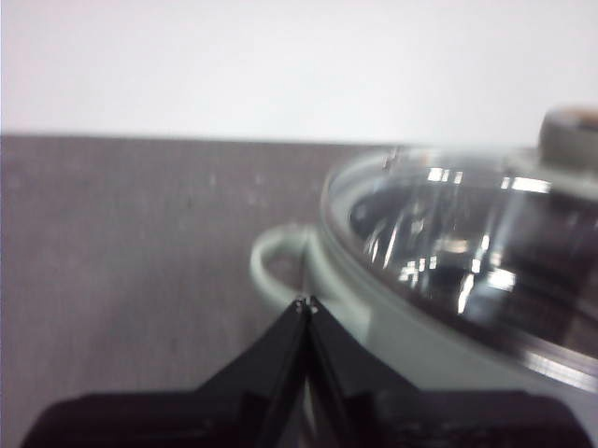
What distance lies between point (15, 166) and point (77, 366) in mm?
396

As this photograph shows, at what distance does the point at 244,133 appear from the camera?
0.774 metres

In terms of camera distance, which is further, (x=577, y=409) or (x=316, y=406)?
(x=577, y=409)

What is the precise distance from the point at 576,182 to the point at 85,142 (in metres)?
0.666

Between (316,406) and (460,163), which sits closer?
(316,406)

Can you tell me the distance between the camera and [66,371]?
0.285 meters

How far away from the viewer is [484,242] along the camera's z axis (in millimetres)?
336

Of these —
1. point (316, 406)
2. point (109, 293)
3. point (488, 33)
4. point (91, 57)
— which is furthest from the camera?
point (488, 33)

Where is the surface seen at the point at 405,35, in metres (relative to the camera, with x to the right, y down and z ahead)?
(0.176, -0.333, 0.750)

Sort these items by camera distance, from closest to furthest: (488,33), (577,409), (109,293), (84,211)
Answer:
(577,409) → (109,293) → (84,211) → (488,33)

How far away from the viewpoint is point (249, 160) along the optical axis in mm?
657

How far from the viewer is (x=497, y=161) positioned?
312 mm

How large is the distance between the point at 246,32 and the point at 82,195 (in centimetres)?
38.2

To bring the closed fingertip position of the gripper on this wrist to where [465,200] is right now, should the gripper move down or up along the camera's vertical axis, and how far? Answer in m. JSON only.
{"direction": "up", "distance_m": 0.045}

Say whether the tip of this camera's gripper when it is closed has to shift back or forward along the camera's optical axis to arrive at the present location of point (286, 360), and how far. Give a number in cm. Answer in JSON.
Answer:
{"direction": "back", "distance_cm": 4.1}

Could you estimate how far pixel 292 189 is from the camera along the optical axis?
1.877ft

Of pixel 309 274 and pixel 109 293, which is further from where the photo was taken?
pixel 109 293

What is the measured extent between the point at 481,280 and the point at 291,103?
0.532 m

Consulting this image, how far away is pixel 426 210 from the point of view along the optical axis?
12.48 inches

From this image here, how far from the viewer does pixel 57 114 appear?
0.694m

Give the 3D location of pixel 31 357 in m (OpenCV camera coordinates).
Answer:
(-0.189, 0.092, 0.293)

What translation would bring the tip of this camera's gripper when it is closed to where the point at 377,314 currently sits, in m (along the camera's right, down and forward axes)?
(0.029, 0.010, 0.043)

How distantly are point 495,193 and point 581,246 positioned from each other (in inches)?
2.91

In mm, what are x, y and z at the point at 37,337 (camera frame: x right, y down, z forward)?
(-194, 82, 309)

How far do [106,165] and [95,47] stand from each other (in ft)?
0.709

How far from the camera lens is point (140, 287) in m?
0.367

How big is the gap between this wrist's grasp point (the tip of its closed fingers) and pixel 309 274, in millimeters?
82
